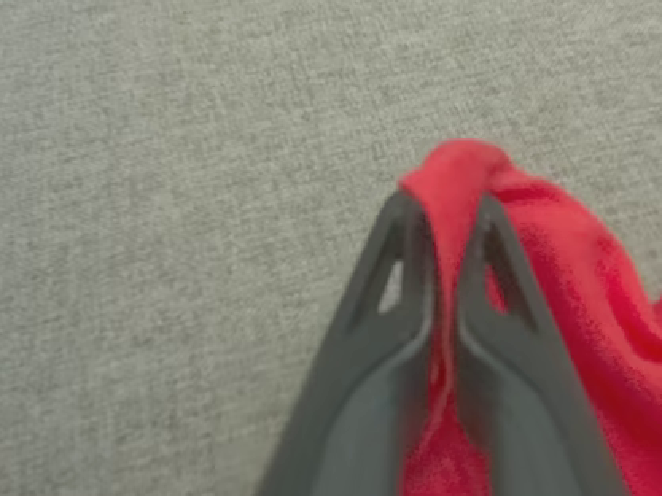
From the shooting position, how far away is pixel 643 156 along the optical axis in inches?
5.58

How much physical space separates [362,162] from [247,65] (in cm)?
4.0

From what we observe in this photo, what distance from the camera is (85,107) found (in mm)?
171

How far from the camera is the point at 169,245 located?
145mm

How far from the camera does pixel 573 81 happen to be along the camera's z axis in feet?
0.510

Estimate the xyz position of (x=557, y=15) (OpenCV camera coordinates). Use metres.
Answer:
(0.052, -0.053, 0.170)

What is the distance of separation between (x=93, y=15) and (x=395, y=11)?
75 mm

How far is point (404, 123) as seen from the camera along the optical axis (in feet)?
0.508

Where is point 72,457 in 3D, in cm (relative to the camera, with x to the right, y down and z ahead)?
(-3.8, 3.1, 12.4)

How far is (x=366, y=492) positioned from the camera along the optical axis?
0.067 meters

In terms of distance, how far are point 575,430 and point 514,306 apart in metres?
0.020

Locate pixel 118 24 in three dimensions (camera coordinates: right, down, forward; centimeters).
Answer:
(-5.1, -5.4, 18.8)

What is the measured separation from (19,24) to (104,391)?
10.9cm

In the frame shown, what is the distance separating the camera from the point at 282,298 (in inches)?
5.31

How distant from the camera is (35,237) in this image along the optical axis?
15.0 cm

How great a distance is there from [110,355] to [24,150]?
0.056 metres

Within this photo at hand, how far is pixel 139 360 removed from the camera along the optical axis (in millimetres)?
132

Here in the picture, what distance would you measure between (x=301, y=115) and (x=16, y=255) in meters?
0.060
